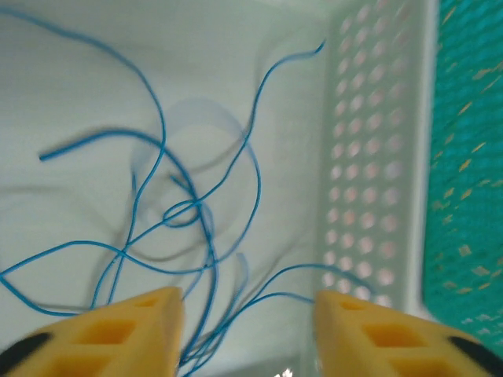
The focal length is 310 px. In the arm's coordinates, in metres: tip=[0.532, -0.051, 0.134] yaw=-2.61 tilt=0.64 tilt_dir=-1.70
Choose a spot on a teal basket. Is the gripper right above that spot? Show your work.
Teal basket: pixel (464, 247)
Where the gripper would land: (177, 251)
Error right in the image ≈ 0.202 m
Error up in the image ≈ -0.003 m
Image right, in the arm's axes = (cos(yaw), sin(yaw)) = (cos(-2.61), sin(-2.61)) = (-0.862, -0.507)
Image up, in the arm's axes = (-sin(yaw), cos(yaw)) = (0.507, -0.862)
Move = error right × image right + error up × image up = 0.202 × (-0.862, -0.507) + (-0.003) × (0.507, -0.862) = (-0.176, -0.100) m
Goal = tip + move = (0.532, -0.051) + (-0.176, -0.100) = (0.356, -0.151) m
Length of the move = √((-0.176)² + (-0.100)²) = 0.202 m
Lined up (within 0.02 m)? 0.202 ≥ 0.02, so no
